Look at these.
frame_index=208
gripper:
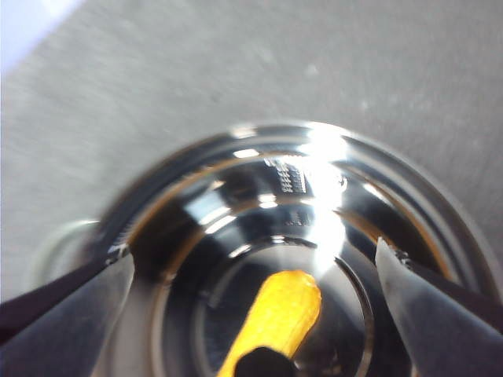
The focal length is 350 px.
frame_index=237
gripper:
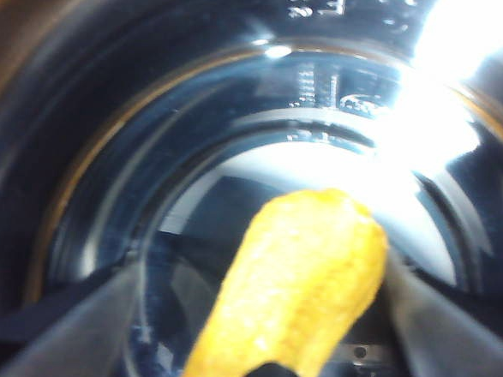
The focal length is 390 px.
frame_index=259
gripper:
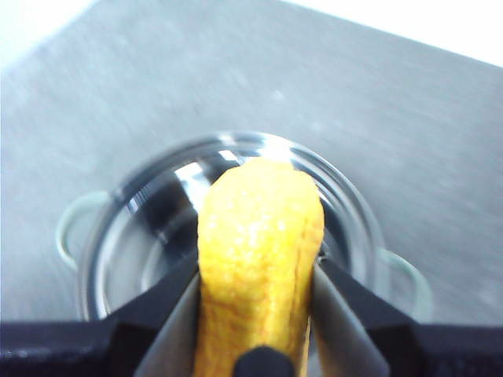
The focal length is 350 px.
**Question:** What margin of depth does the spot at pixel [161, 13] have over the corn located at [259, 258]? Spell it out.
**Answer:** five hundred fifty millimetres

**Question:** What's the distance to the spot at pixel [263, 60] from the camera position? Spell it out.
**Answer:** five hundred sixty-eight millimetres

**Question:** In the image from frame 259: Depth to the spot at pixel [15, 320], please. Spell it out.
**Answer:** three hundred ninety-five millimetres

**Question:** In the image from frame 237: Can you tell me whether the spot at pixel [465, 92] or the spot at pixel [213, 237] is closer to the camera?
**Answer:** the spot at pixel [465, 92]

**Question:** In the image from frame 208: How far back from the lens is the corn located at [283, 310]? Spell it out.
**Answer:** two hundred twenty-eight millimetres

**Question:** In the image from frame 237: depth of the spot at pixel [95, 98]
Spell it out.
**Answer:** one hundred twenty-five millimetres

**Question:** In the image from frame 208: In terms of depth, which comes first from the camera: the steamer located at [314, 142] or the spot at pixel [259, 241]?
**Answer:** the steamer located at [314, 142]

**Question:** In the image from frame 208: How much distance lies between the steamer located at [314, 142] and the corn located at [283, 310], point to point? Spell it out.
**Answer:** one hundred ten millimetres

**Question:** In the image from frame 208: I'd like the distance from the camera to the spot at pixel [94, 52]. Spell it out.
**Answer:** five hundred twelve millimetres

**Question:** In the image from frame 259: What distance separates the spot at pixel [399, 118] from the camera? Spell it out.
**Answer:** four hundred ninety-four millimetres

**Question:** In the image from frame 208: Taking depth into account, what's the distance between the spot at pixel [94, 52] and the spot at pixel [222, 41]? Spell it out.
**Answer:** one hundred ninety-one millimetres

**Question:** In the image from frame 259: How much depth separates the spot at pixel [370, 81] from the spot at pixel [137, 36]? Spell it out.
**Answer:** eighty-seven millimetres

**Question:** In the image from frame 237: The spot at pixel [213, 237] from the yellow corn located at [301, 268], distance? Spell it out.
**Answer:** fifty-eight millimetres

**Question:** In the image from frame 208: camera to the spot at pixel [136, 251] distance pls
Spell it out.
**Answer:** two hundred thirty-four millimetres

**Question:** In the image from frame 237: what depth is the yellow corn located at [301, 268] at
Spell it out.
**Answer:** one hundred seven millimetres

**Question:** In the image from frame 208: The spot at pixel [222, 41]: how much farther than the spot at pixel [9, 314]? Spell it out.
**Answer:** three hundred ninety-four millimetres

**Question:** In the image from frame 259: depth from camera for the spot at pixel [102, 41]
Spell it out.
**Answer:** six hundred seventeen millimetres

